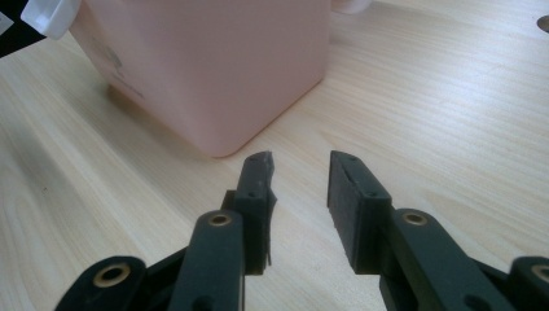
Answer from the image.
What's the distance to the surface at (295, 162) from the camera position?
approx. 20.6 cm
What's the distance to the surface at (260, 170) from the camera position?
approx. 9.0 cm
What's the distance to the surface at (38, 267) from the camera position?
approx. 18.0 cm
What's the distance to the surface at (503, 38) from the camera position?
approx. 27.0 cm
